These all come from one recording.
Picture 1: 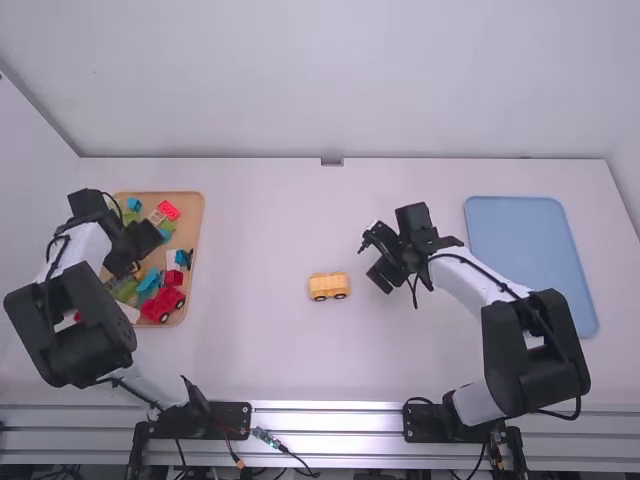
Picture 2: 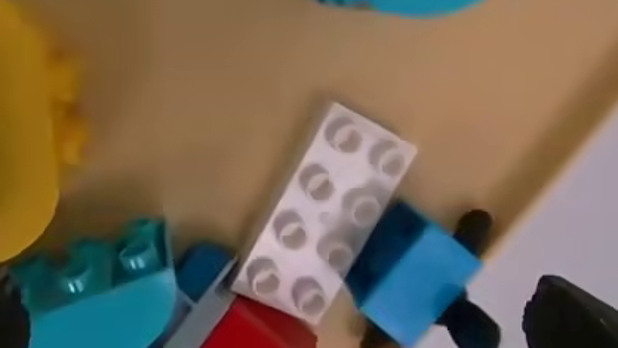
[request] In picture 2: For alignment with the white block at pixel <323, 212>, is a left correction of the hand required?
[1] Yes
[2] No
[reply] [2] No
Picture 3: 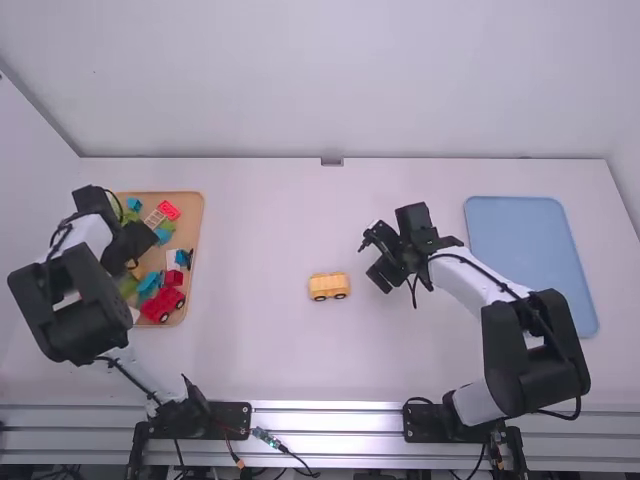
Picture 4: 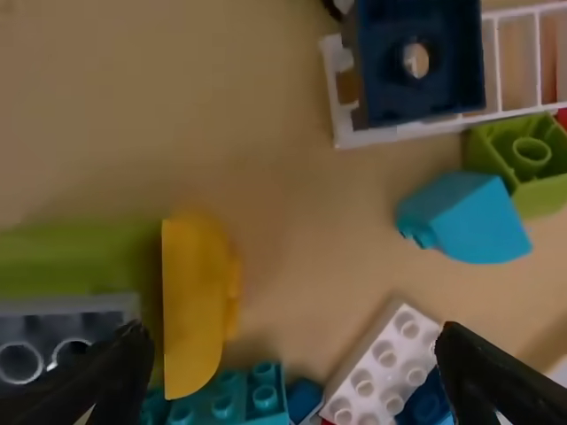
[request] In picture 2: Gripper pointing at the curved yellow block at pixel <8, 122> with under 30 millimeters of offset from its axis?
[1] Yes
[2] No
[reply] [2] No
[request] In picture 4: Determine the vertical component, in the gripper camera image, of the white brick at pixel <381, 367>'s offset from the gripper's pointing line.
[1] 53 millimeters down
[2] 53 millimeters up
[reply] [1] 53 millimeters down
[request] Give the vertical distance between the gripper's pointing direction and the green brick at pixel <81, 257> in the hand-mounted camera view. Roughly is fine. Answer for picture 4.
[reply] 7 millimeters up
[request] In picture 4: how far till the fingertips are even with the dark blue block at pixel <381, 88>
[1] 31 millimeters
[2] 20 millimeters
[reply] [1] 31 millimeters
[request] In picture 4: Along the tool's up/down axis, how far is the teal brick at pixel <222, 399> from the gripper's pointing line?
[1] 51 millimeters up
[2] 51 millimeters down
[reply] [2] 51 millimeters down
